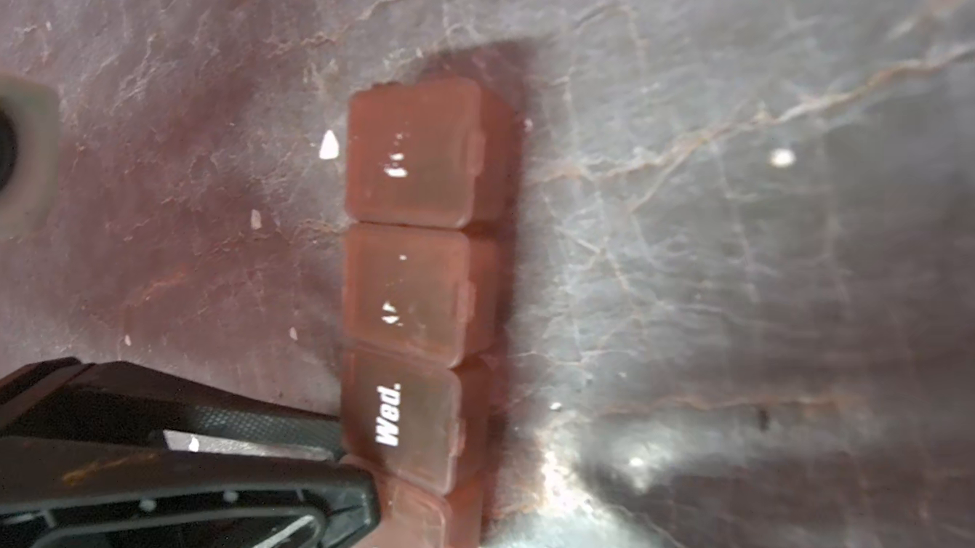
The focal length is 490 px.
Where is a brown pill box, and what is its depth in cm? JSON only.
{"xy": [432, 131], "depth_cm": 10.4}
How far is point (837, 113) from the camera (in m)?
0.08
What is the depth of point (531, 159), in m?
0.12
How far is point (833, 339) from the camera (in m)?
0.09
